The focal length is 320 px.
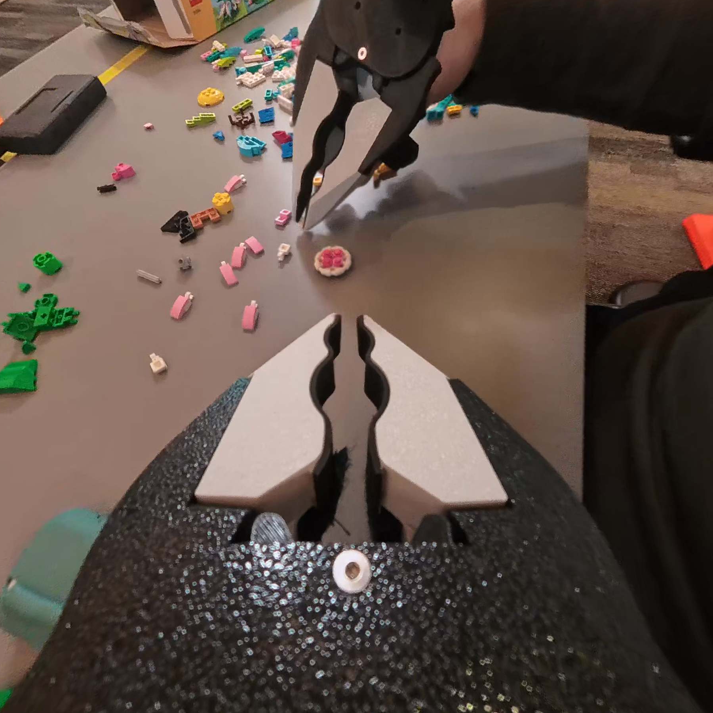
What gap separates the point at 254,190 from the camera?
0.966 feet

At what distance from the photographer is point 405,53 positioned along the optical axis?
0.182m

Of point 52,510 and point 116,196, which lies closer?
point 52,510

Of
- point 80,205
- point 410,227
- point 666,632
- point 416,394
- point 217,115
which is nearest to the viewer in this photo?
point 416,394

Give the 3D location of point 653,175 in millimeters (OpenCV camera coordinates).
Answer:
(1162, -711, 1262)

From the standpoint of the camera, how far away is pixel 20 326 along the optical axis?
0.227 m

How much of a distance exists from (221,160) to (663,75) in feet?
1.195

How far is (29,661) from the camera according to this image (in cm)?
15.0

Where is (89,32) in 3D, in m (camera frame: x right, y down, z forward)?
(-0.419, -0.509, 0.480)

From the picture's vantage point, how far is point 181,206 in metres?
0.290

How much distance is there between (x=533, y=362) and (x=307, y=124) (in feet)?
0.732

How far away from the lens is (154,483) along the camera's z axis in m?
0.066

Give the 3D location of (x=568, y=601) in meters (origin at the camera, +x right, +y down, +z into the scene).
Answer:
(0.033, 0.038, 0.051)

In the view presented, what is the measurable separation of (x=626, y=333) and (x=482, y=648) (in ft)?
0.921

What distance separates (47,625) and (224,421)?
14.7cm

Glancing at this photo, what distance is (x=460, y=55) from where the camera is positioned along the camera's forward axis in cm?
21.9

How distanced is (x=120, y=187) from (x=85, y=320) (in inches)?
6.30

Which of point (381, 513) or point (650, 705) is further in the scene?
point (381, 513)

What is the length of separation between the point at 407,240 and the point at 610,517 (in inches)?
8.71

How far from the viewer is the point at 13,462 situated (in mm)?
192

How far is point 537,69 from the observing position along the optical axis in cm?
22.9

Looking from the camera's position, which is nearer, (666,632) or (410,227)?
(666,632)

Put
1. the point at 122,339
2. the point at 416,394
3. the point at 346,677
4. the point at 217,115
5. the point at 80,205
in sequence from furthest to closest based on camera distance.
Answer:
the point at 217,115 → the point at 80,205 → the point at 122,339 → the point at 416,394 → the point at 346,677
